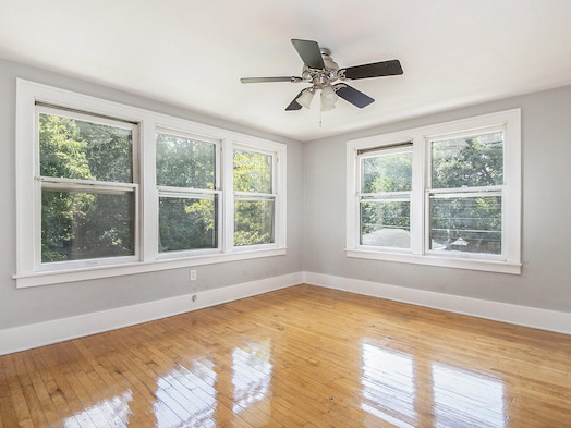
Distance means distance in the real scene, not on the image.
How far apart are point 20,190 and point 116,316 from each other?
1502 mm

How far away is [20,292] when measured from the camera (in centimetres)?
293

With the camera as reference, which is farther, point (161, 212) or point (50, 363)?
point (161, 212)

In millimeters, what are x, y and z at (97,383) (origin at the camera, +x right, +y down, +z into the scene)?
(-1336, 1213, 2362)

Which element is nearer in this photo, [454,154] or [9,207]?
[9,207]

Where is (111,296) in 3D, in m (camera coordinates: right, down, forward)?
(-1.81, 0.86, 3.44)

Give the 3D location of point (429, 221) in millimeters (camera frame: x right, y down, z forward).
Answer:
(1944, 99, 4102)

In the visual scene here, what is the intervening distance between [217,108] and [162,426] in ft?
10.7

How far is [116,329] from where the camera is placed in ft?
11.2

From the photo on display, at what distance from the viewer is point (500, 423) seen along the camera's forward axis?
5.88 feet

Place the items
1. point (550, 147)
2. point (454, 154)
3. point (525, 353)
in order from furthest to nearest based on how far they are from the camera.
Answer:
point (454, 154)
point (550, 147)
point (525, 353)

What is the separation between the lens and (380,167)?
183 inches

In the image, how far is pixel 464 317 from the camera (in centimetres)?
361

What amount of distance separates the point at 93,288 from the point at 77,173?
116cm

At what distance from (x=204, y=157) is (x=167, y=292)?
1.78m

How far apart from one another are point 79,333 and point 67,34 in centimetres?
265

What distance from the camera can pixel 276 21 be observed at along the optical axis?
212 centimetres

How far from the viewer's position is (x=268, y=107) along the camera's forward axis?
3829 mm

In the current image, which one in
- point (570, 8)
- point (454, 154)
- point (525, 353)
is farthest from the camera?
point (454, 154)

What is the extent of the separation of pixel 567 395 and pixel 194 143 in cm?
433

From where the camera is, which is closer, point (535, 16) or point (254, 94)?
point (535, 16)

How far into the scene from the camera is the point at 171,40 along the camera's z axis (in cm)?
244

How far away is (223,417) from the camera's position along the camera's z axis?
194cm
